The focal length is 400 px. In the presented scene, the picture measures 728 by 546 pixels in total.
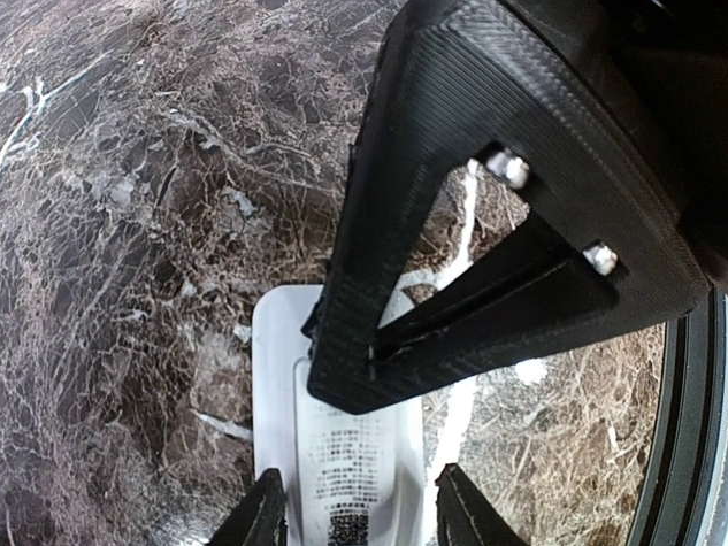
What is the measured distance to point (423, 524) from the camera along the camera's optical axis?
10.9cm

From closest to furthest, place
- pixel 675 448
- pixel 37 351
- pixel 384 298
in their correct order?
pixel 384 298
pixel 37 351
pixel 675 448

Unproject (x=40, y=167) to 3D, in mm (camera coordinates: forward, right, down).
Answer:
(132, -145, -48)

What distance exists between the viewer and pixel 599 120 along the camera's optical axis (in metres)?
0.036

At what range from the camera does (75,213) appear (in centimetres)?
12.8

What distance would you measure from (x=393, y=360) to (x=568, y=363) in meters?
0.095

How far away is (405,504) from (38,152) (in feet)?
0.677

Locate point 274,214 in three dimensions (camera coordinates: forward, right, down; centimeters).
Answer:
(13.9, -3.2, -2.1)

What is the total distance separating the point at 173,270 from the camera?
0.418 ft

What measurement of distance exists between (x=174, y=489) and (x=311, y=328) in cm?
7.2

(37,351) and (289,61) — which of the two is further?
(289,61)

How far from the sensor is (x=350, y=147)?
0.502 feet

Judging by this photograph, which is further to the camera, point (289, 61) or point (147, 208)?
point (289, 61)

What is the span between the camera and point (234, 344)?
0.404ft

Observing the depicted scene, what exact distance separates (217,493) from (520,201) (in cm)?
15.9

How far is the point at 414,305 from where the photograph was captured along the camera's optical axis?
0.446 feet

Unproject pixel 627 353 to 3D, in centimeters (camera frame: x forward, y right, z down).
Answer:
(14.2, 11.4, 3.4)

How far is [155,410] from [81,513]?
5.2 cm

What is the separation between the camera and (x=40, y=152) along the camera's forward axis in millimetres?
134

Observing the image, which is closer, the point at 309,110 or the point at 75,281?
the point at 75,281

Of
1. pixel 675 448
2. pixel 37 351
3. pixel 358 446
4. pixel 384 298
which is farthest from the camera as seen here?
pixel 675 448

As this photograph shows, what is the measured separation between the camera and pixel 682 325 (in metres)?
0.151

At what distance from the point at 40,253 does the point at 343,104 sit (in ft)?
0.466
